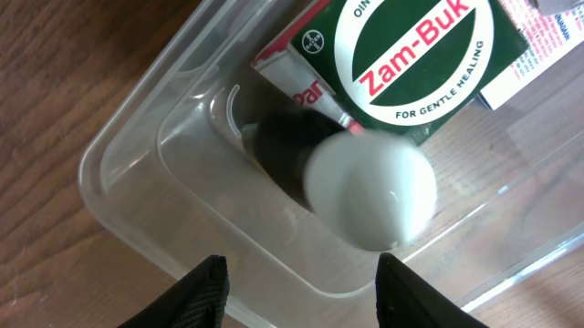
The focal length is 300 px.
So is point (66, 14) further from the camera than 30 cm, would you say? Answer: No.
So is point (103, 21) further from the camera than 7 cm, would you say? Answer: Yes.
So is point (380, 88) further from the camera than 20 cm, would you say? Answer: No.
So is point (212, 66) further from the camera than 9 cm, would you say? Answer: Yes.
